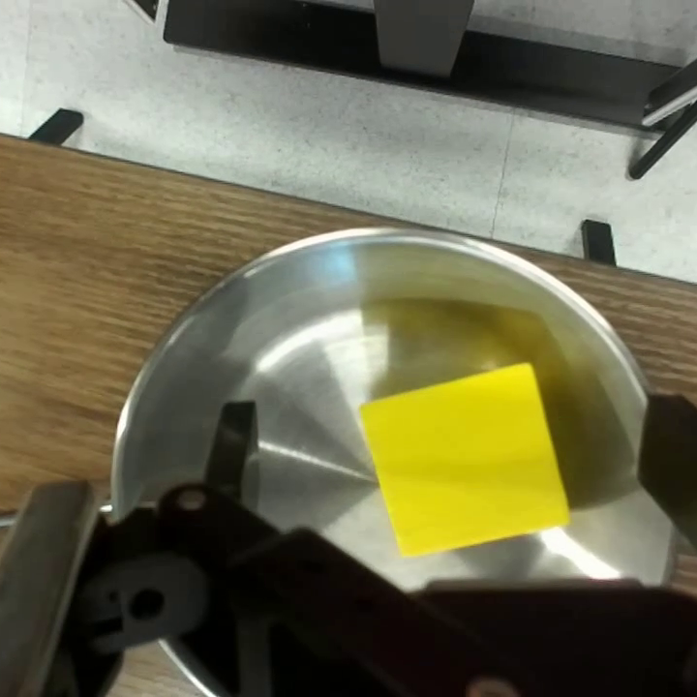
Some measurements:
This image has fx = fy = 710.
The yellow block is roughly 1.7 inches across.
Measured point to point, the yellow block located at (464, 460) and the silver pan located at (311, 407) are 1.7 inches apart.
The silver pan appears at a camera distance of 7.5 inches.
